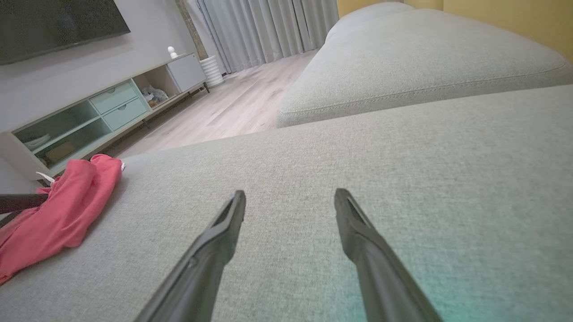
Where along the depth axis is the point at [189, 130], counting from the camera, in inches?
The camera is 70.0 inches from the point at [189, 130].
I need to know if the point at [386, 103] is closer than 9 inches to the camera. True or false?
false
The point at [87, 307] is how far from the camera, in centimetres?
Roughly 15.1 centimetres from the viewpoint.
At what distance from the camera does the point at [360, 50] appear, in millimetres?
It's roughly 584 millimetres from the lens.
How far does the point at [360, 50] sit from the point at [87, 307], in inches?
Around 27.7 inches.
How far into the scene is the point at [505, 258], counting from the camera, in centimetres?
Its depth is about 9.8 centimetres.
